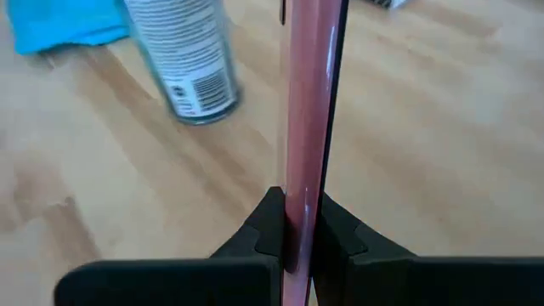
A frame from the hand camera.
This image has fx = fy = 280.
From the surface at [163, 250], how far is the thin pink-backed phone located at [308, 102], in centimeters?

~15.2 cm

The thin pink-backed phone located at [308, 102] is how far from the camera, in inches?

~2.6 in

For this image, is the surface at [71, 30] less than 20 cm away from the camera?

no

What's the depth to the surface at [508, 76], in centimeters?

~23.8 cm

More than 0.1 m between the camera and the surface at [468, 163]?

yes

